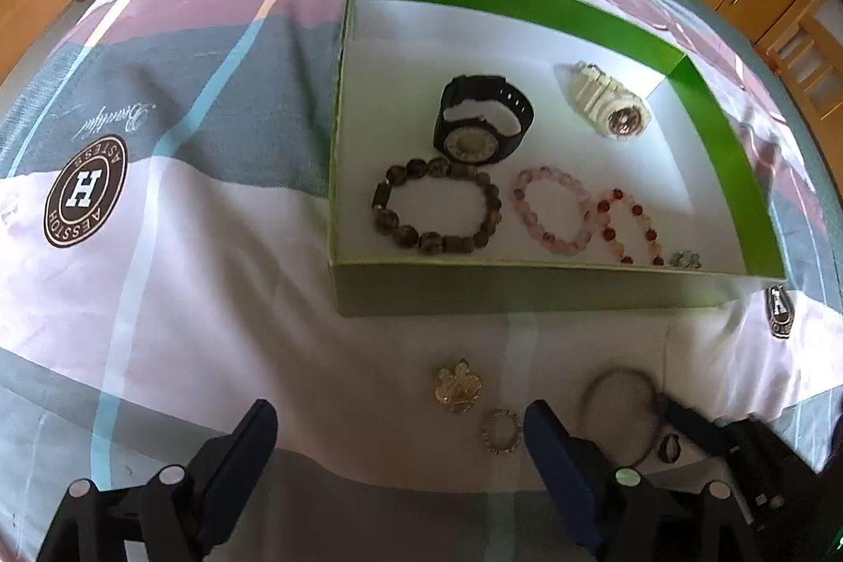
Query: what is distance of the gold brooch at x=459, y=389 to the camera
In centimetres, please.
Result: 16.0
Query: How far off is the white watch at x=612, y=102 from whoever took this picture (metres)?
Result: 0.183
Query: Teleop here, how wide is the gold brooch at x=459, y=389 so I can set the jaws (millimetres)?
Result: 22
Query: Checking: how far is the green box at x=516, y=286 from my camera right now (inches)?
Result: 4.9
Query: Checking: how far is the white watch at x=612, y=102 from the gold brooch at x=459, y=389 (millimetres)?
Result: 213
